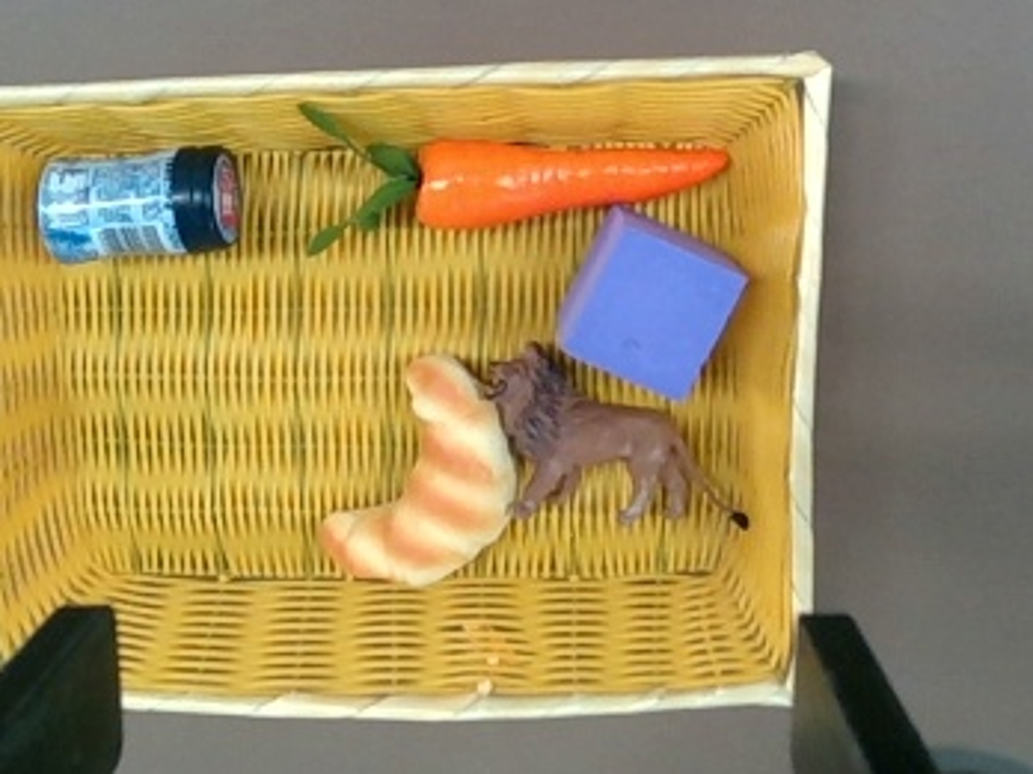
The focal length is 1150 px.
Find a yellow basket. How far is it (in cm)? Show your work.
Pixel: (158, 416)
Endpoints: (369, 71), (394, 717)
Span in pixels = √((394 − 369)² + (717 − 71)²) = 646 px
True span ≈ 29.0 cm
Depth = focal length × true span / span in pixels = 1150 × 29.0 / 646 = 51.6 cm
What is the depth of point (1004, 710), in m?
0.58
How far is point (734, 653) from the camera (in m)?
0.52
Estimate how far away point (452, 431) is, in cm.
53.3
